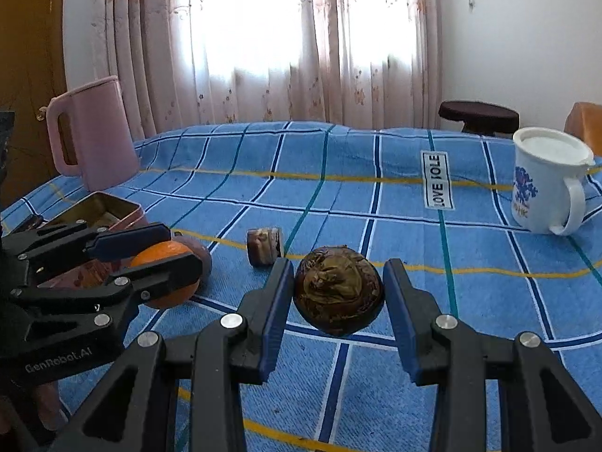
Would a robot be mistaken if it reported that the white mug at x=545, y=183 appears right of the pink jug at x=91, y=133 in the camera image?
No.
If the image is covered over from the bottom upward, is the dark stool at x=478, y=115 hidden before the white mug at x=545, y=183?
No.
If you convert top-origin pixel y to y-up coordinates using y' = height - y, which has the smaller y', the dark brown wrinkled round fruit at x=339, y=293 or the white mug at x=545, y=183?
The dark brown wrinkled round fruit.
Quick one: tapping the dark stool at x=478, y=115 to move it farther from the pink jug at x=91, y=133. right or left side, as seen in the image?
Left.
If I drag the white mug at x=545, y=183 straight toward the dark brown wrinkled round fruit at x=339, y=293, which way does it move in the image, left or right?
Left.
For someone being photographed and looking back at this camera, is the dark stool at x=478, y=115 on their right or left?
Left.
